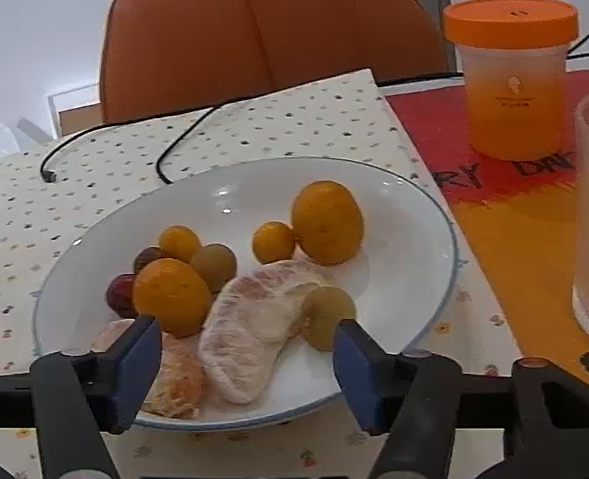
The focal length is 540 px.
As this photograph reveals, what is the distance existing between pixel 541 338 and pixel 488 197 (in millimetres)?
136

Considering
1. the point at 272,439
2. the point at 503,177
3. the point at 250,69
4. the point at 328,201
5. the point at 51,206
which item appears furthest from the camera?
the point at 250,69

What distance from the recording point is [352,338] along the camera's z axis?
0.114 metres

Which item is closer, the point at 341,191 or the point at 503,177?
the point at 341,191

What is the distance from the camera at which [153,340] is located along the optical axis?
122 millimetres

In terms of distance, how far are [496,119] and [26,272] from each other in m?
0.354

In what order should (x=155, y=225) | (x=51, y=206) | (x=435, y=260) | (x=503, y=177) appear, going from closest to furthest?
(x=435, y=260), (x=155, y=225), (x=503, y=177), (x=51, y=206)

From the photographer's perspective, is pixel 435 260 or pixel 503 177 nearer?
pixel 435 260

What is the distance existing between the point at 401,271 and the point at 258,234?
0.271 feet

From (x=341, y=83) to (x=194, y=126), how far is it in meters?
0.162

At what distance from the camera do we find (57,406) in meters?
0.074

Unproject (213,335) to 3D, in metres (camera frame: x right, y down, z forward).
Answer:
(-0.035, 0.043, 0.237)

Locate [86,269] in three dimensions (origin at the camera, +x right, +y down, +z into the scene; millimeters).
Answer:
(-116, 18, 287)

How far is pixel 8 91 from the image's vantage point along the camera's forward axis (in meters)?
1.699

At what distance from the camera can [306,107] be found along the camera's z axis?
52.6cm

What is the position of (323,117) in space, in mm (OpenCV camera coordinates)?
(29, -115, 503)

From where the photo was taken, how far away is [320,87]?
562 mm

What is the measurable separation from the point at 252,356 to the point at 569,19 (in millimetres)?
297

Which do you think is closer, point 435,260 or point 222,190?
point 435,260

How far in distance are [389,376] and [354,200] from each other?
0.624 ft

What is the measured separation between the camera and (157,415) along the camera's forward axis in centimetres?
19.8

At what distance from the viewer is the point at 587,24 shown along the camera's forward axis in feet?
2.952

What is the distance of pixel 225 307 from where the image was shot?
249 mm
